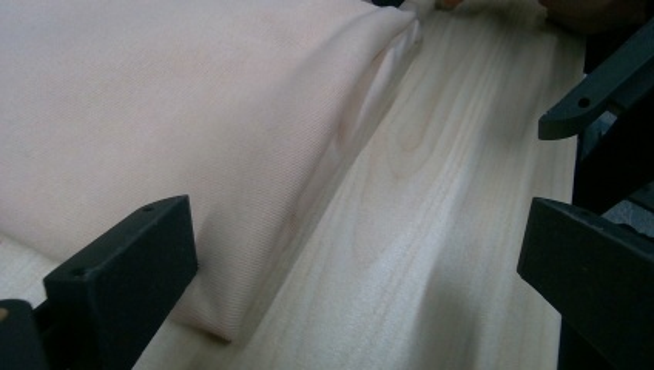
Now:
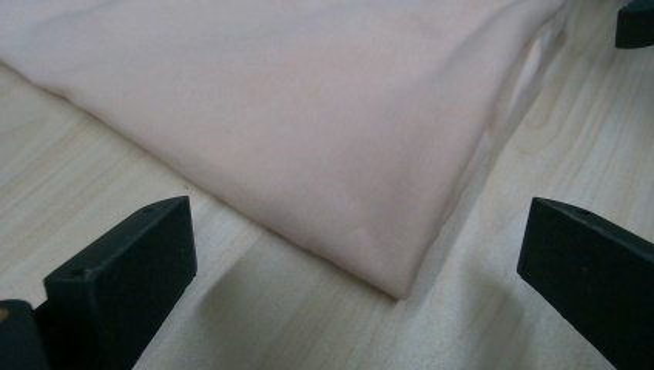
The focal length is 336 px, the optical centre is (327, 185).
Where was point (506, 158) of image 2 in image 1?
[381, 183]
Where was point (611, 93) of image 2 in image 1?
[476, 113]
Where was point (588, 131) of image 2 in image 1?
[455, 153]
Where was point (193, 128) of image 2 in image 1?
[11, 159]
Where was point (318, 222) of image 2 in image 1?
hidden
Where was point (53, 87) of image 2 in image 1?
out of view
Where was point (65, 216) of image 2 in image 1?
out of view
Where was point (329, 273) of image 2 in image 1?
[187, 334]
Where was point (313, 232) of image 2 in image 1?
hidden
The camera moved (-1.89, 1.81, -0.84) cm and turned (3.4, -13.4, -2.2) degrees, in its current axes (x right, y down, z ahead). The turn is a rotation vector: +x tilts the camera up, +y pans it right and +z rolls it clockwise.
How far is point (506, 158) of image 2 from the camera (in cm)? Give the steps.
Same point in image 1: (381, 183)
Lens distortion: small
Corrected for the turn = (381, 183) rotated by (-3.4, 13.4, 2.2) degrees = (466, 207)
Disparity in y = 207 - 158 = 49 px
Pixels from centre = 207 - 185 = 22 px
Depth = (focal length * move down - pixels from centre * move ahead) / disparity = (336 * 1.81 - 22 * (-0.84)) / 49 = (608.16 - (-18.48)) / 49 = 626.64 / 49 = 12.8 cm
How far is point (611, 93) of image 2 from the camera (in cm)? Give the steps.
Same point in image 1: (476, 113)
Lens distortion: small
Corrected for the turn = (476, 113) rotated by (-3.4, 13.4, 2.2) degrees = (583, 133)
Disparity in y = 133 - 93 = 40 px
Pixels from centre = 133 - 185 = -52 px
Depth = (focal length * move down - pixels from centre * move ahead) / disparity = (336 * 1.81 - (-52) * (-0.84)) / 40 = (608.16 - 43.68) / 40 = 564.48 / 40 = 14.1 cm
